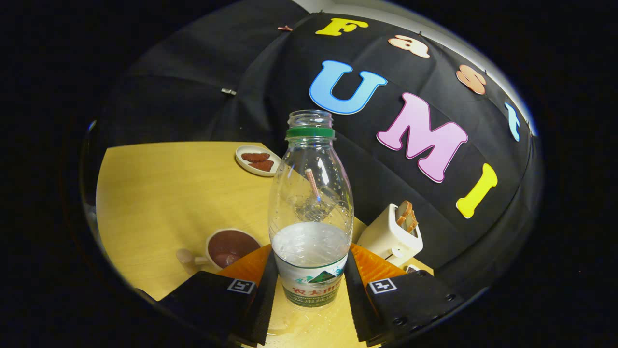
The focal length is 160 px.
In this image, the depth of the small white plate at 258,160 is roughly 61.5 cm.
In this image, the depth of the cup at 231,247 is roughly 19.1 cm.
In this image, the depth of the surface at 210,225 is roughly 28.3 cm.
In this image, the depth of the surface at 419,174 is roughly 51.2 cm.
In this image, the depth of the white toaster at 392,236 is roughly 28.2 cm.
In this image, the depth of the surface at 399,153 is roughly 53.5 cm.
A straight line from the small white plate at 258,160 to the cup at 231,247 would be 48.3 cm long.
